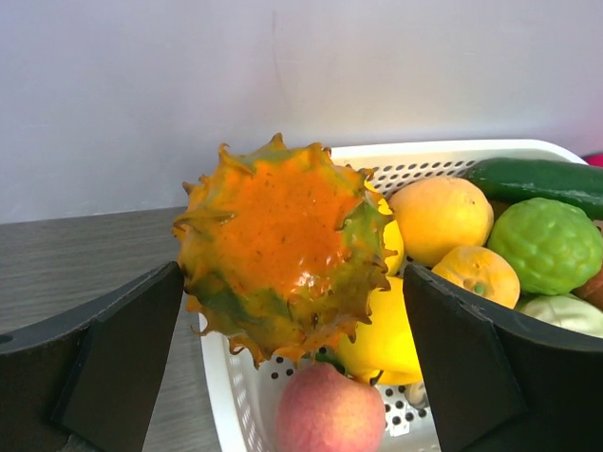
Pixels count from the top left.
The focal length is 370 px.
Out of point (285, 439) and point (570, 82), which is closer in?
Point (285, 439)
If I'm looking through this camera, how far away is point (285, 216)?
127 millimetres
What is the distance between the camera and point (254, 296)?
118 millimetres
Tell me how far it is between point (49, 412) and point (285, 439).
181 millimetres
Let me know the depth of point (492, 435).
83 millimetres
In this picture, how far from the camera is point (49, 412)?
70 millimetres
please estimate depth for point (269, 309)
117 millimetres
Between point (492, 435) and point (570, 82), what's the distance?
283 millimetres
